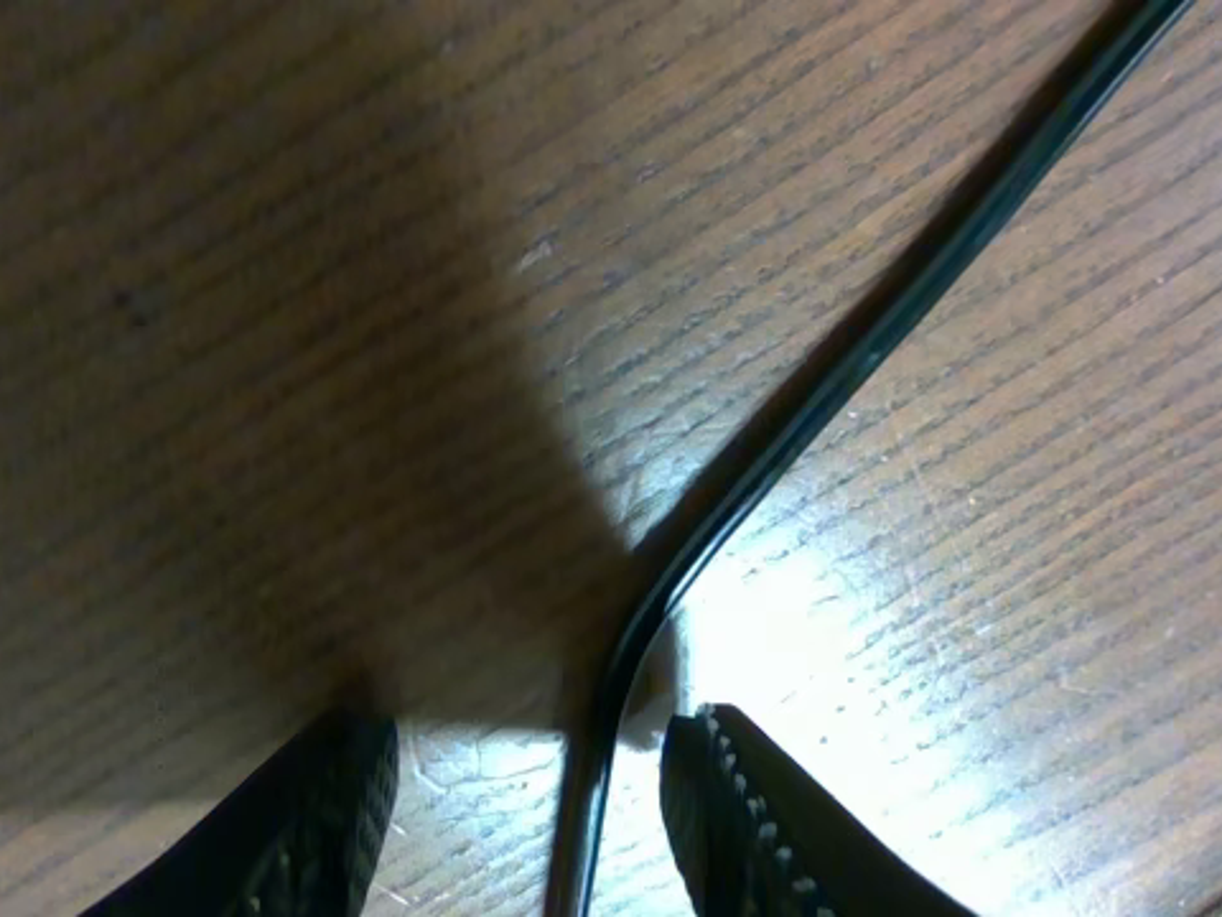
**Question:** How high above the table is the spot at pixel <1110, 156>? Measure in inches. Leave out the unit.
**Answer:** 0.0

